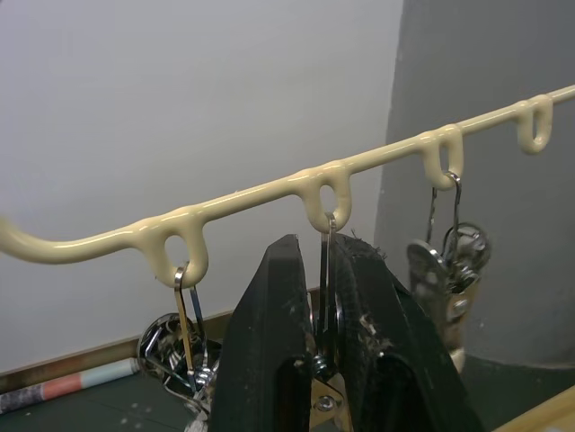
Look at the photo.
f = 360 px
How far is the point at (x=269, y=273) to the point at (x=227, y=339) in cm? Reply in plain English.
I get 1.8 cm.
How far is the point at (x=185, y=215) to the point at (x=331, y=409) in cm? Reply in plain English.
I get 6.3 cm.
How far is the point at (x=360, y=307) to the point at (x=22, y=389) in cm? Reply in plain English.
I get 116.4 cm.
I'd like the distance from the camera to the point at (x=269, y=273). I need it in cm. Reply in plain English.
Somewhere near 7.8 cm.
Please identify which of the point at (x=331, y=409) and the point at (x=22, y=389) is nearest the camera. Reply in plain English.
The point at (x=331, y=409) is nearer.
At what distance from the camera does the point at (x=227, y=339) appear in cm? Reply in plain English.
6.6 cm or so.
